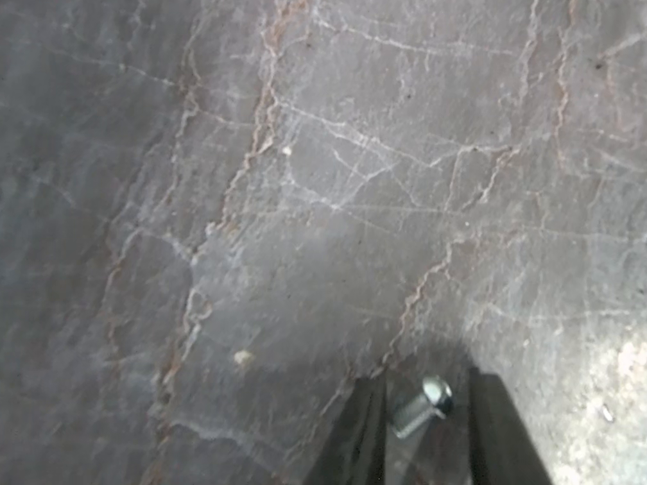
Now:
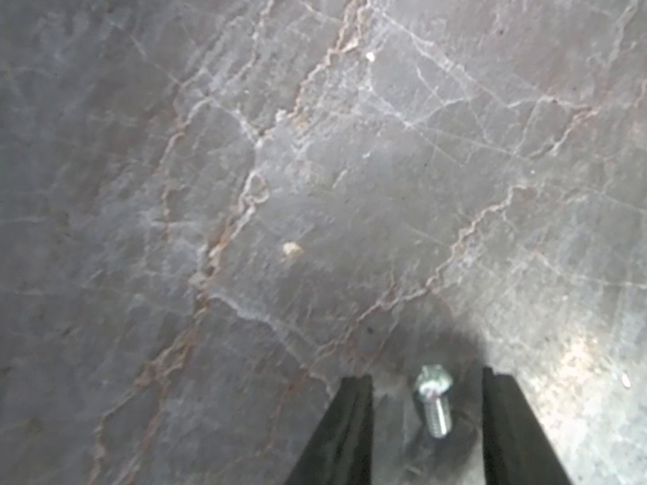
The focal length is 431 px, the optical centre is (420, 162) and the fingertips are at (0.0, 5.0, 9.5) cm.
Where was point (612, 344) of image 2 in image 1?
[585, 379]
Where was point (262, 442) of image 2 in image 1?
out of view
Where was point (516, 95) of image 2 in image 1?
[435, 153]
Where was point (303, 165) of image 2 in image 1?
[240, 271]
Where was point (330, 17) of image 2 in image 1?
[242, 123]
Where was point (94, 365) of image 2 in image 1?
out of view
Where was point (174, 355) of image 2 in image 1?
out of view
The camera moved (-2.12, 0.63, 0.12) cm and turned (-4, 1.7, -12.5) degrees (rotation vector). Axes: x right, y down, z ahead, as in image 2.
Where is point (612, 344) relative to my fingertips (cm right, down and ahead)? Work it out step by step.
Same point in image 1: (585, 379)
Lens distortion: small
Without the rotation = (585, 379) rotated by (4, -1.7, 12.5) degrees = (520, 368)
Disparity in x = 520 - 612 = -92 px
Pixels from centre = 520 - 420 = 100 px
Depth = (focal length × move right - pixels from centre × move ahead) / disparity = (431 × (-2.12) - 100 × 0.12) / (-92) = (-913.72 - 12) / (-92) = -925.72 / (-92) = 10.1 cm
Right of the camera ≈ 4.5 cm
Down from the camera ≈ 4.0 cm
Offset = (right, down, depth) - fingertips = (4.5, 4.0, 10.1) - (0.0, 5.0, 9.5) = (4.5, -1.0, 0.6) cm
Between the fingers? maybe
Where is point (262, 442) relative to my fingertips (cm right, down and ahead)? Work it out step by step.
Same point in image 1: out of view, so can't triangulate
Depth ≈ 9.5 cm
Right of the camera ≈ -3.5 cm
Down from the camera ≈ 5.8 cm
Offset = (right, down, depth) - fingertips = (-3.5, 5.8, 9.5) - (0.0, 5.0, 9.5) = (-3.5, 0.8, 0.0) cm
Between the fingers? maybe
